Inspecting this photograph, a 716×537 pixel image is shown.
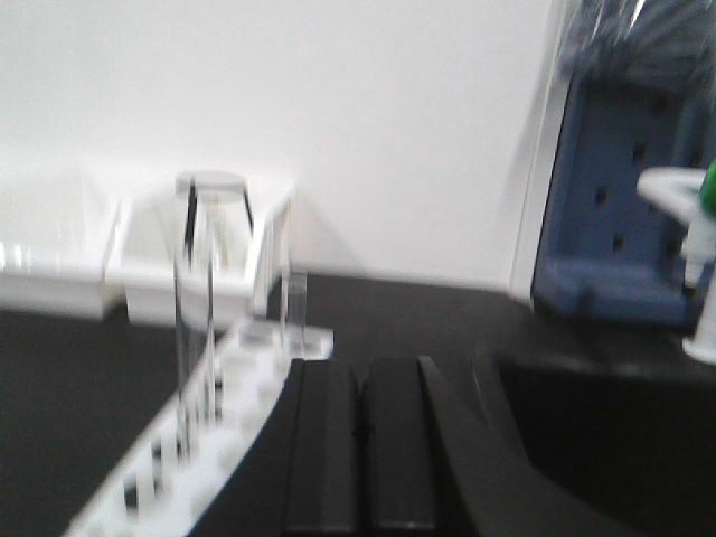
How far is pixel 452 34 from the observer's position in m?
0.696

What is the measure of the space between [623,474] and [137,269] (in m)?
0.560

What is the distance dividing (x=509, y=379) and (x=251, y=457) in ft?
1.703

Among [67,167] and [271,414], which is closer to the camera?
[271,414]

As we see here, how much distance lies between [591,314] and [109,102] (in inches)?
26.65

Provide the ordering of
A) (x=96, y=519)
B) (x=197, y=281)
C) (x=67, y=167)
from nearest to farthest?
(x=96, y=519) → (x=197, y=281) → (x=67, y=167)

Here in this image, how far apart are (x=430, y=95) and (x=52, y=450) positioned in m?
0.563

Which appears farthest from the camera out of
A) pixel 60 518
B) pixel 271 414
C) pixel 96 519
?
pixel 60 518

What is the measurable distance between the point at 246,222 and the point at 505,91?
1.204ft

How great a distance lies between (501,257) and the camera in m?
0.771

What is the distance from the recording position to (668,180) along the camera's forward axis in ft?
1.830

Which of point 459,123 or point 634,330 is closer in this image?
point 634,330

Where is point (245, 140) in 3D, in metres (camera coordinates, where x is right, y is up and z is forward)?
(-0.153, 0.148, 0.752)

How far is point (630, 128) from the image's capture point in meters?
0.680

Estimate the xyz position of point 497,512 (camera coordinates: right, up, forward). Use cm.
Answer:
(1.6, -3.1, 6.6)

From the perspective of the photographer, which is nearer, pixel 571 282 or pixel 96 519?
pixel 96 519

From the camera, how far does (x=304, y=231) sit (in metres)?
0.783

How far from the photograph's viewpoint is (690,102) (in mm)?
655

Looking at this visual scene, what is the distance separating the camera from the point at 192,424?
27.9cm

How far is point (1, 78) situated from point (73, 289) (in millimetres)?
361

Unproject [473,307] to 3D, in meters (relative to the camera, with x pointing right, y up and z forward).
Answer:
(0.147, -0.074, 0.708)

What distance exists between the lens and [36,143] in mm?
775

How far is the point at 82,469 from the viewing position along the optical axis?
0.383 metres
